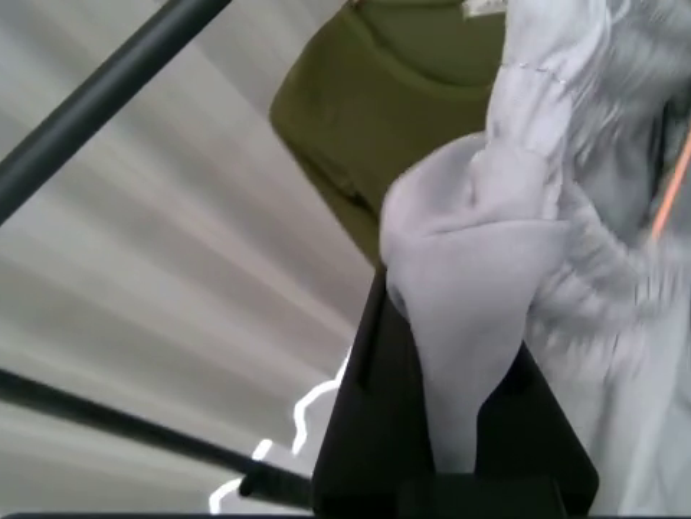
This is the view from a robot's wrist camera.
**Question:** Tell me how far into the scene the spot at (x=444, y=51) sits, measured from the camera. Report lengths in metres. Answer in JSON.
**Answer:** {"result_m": 0.415}

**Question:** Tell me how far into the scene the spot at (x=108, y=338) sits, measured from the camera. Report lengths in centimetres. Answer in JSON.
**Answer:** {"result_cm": 101.9}

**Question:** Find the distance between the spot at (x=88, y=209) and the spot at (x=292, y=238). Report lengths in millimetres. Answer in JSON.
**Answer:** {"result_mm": 429}

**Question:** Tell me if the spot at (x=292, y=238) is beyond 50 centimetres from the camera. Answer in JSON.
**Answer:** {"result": true}

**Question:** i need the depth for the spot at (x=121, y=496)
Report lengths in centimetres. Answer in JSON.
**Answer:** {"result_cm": 122.8}

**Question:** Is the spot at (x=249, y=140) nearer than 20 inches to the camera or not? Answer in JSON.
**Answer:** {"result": false}

